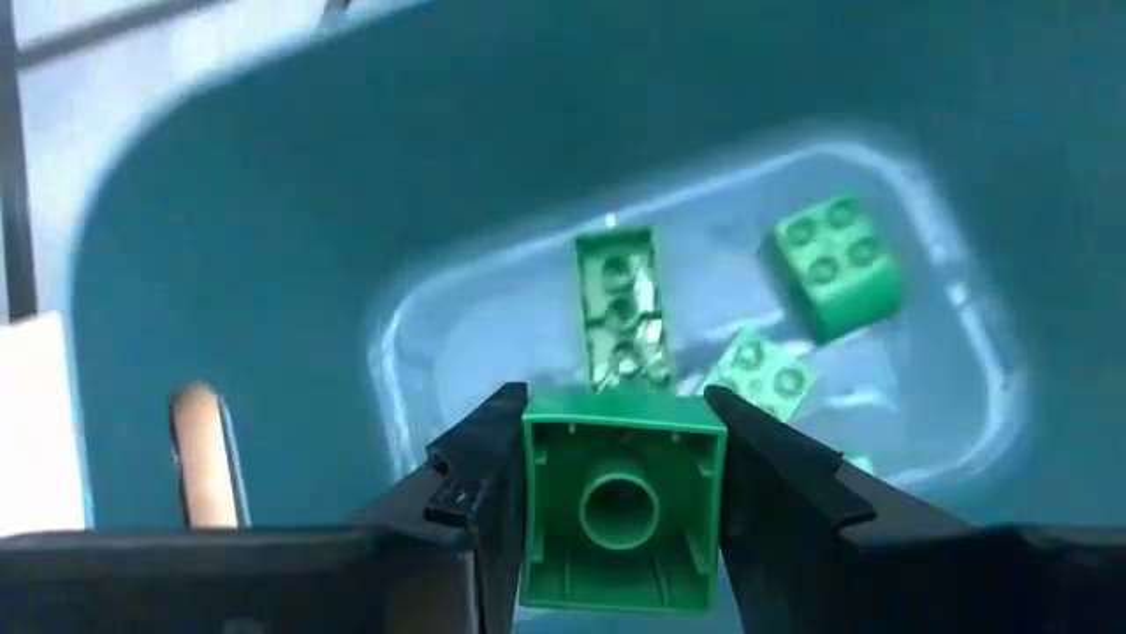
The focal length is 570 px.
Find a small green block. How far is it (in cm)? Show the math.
Pixel: (757, 370)
Endpoints: (722, 357), (796, 407)
Apparent size = √((796 − 722)² + (407 − 357)²) = 89 px
True size ≈ 3.1 cm
Distance from the camera = focal length × true size ÷ apparent size = 570 × 3.1 ÷ 89 = 19.9 cm
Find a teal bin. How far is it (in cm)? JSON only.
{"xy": [342, 212], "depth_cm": 19.5}
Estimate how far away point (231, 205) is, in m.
0.16
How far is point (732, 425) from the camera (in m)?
0.09
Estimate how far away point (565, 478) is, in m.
0.09
